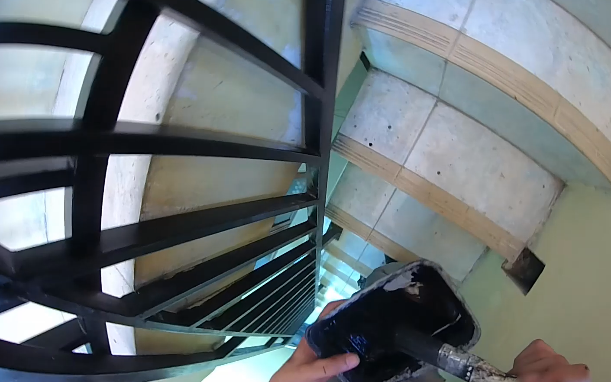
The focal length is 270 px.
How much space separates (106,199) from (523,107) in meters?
0.634

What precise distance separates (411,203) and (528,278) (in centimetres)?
49.3

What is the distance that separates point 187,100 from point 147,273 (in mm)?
233

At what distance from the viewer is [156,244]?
249mm

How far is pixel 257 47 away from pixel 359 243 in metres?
1.171

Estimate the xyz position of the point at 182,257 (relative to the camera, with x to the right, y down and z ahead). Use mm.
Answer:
(-191, 96, 368)

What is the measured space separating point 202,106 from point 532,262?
894 mm

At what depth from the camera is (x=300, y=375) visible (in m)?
0.259

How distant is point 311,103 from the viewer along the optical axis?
398mm

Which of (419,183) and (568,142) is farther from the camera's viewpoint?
(419,183)

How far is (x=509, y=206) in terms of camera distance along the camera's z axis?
522 millimetres

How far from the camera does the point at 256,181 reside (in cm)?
45.6

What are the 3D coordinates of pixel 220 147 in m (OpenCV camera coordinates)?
(-0.086, -0.045, 0.259)

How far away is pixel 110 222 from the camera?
292 millimetres

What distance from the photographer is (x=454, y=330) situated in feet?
0.731

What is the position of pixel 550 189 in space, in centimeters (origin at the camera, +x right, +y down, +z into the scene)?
(62.1, -2.5, 46.6)

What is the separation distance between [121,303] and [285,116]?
359mm

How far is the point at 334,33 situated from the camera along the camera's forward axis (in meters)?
0.300

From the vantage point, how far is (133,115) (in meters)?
0.246
